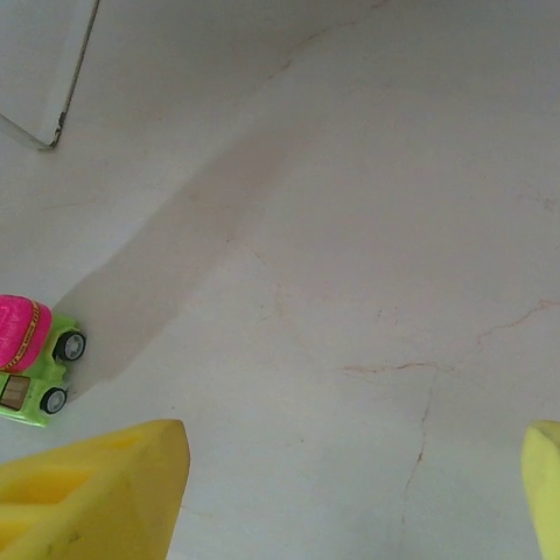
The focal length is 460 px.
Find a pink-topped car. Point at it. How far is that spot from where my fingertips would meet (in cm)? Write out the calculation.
Where the fingertips would meet: at (355, 443), depth ≈ 9.4 cm
Pink-topped car: at (26, 341), depth ≈ 18.0 cm
Forward = object depth − fingertip depth = 18.0 − 9.4 = 8.6 cm
Right of the fingertips ≈ -12.9 cm
Down from the fingertips ≈ -0.9 cm
Straight-line distance = √(forward² + right² + down²) = √(8.6² + (-12.9)² + (-0.9)²) = 15.5 cm
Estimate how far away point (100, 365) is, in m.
0.203
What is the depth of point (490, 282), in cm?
18.4
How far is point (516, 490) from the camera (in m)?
0.165
